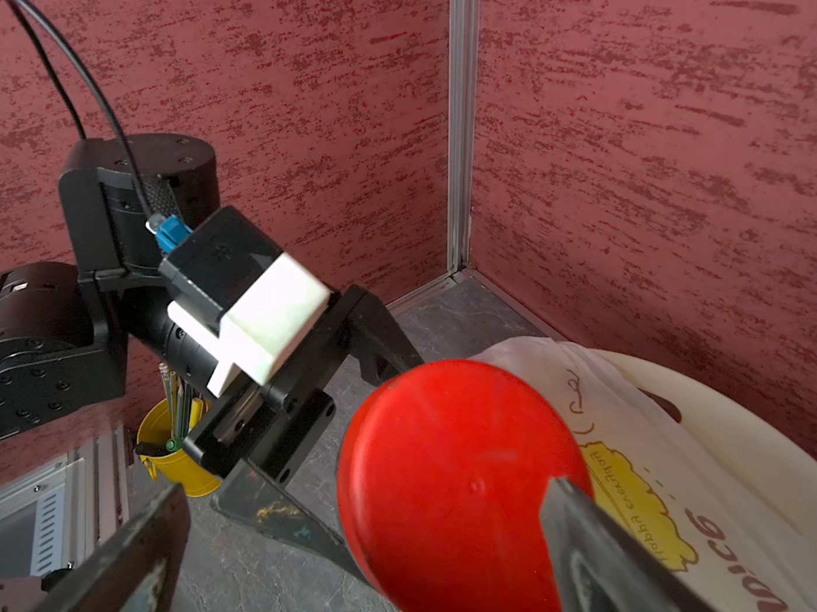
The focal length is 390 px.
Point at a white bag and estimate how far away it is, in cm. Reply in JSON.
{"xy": [697, 519], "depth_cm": 27.3}
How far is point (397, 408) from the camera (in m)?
0.106
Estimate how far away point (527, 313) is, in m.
0.755
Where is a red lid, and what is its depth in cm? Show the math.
Position in the image: (456, 448)
Edges: (339, 472), (538, 520)
Size in the image = √((538 − 339)² + (520 − 472)²) = 205 px
True size ≈ 5.0 cm
Distance = focal length × true size / size in the image = 390 × 5.0 / 205 = 9.5 cm
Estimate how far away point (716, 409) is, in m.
0.263
